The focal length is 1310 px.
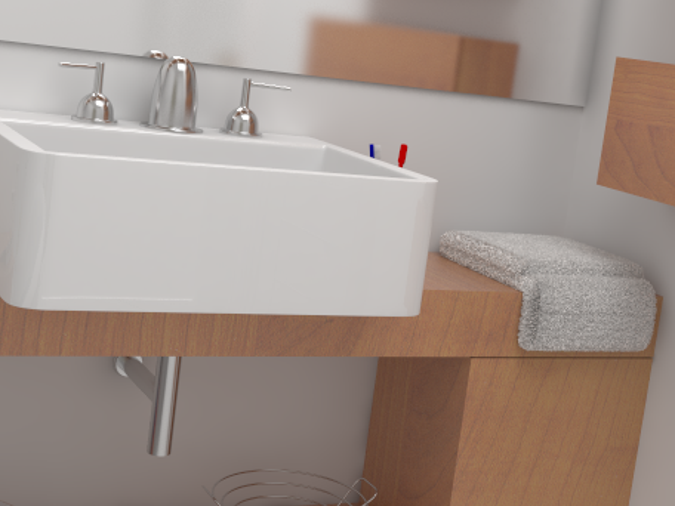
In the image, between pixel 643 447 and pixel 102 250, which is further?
pixel 643 447

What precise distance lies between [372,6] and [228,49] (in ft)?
1.00

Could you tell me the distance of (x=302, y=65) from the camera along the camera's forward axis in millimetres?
2499

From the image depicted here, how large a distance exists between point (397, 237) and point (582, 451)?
74 centimetres

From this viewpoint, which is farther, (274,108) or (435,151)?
(435,151)

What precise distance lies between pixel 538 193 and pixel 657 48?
412 mm

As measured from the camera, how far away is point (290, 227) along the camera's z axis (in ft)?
6.45

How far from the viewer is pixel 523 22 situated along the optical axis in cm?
268

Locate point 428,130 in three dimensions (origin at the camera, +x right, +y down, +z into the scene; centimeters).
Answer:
(19, -25, 265)

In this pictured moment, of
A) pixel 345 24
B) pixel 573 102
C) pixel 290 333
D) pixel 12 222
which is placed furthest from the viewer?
pixel 573 102

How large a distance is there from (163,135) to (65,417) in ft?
1.89

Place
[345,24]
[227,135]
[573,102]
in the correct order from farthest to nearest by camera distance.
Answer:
[573,102], [345,24], [227,135]

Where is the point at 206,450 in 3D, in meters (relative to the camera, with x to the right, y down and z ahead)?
(-0.25, 0.39, 2.60)

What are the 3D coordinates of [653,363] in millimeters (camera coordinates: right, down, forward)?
(621, 217, 2558)

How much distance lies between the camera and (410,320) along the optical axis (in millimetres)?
2307

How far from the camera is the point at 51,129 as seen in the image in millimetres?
2200

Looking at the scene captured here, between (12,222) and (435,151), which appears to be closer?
(12,222)

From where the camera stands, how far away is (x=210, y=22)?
2.41m

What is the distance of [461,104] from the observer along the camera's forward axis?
267cm

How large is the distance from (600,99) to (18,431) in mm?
1342

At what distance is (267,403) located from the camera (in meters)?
2.63

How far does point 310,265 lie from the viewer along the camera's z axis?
1992 millimetres

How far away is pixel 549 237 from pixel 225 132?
753mm
